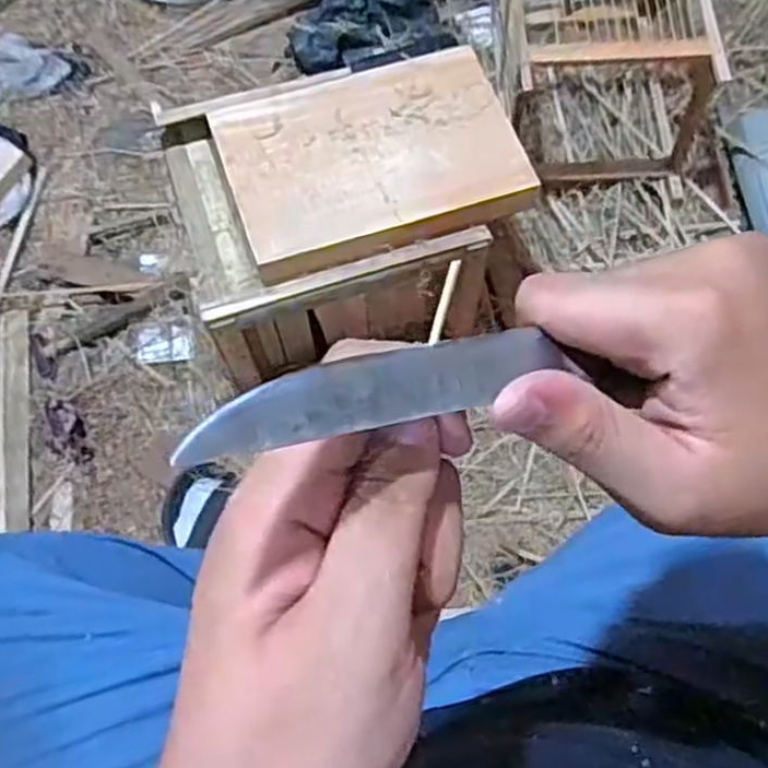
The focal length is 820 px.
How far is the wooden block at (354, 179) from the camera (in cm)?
82.5
